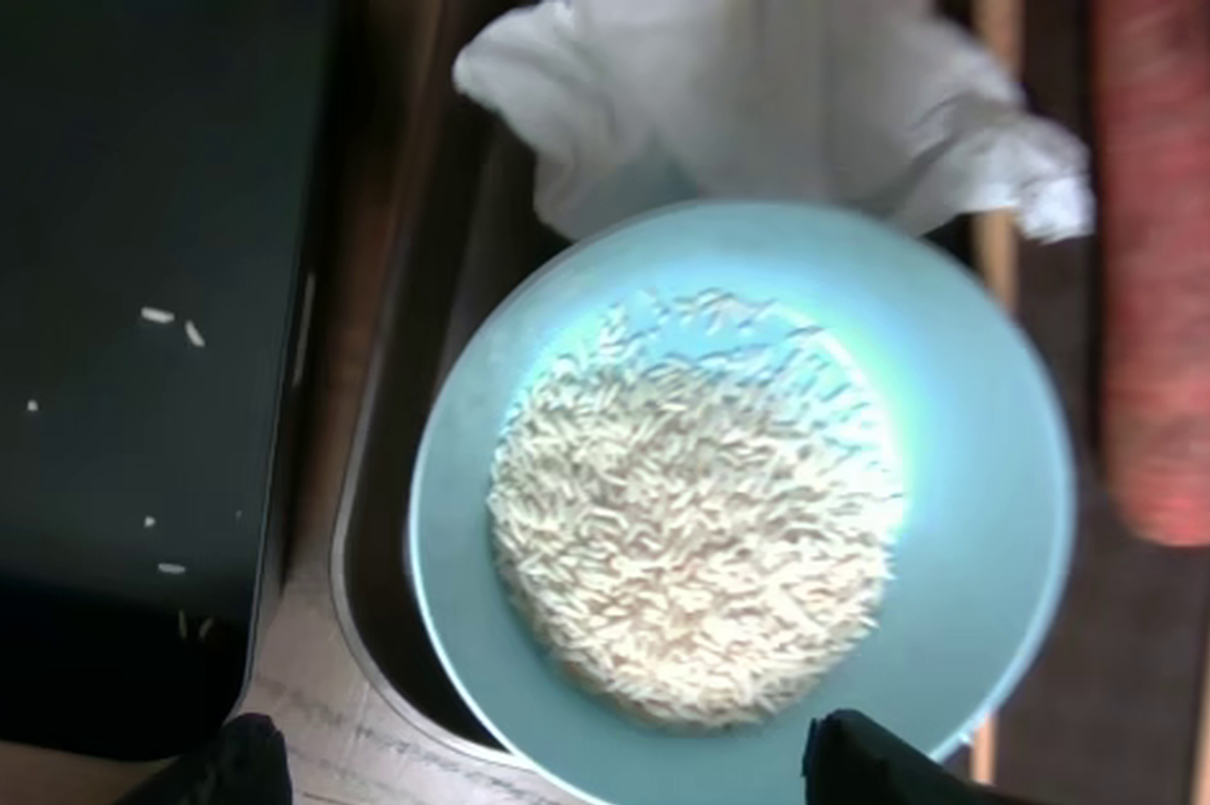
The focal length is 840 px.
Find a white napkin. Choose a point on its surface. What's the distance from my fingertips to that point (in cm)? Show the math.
Where the fingertips would meet: pixel (532, 758), depth ≈ 9.5 cm
White napkin: pixel (821, 101), depth ≈ 17.1 cm
Forward = object depth - fingertip depth = 17.1 - 9.5 = 7.6 cm
Right of the fingertips ≈ 5.9 cm
Down from the fingertips ≈ -10.8 cm
Straight-line distance = sqrt(forward^2 + right^2 + down^2) = sqrt(7.6^2 + 5.9^2 + (-10.8)^2) = 14.5 cm
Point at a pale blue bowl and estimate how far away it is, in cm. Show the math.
Location: (939, 355)
Opposite edges: (438, 653), (1043, 367)
Size in the image = sqrt((1043 - 438)^2 + (653 - 367)^2) = 669 px
Physical size ≈ 11.8 cm
Depth = focal length * physical size / size in the image = 840 * 11.8 / 669 = 14.8 cm
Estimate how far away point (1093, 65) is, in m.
0.171
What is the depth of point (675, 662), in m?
0.179
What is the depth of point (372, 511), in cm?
19.0
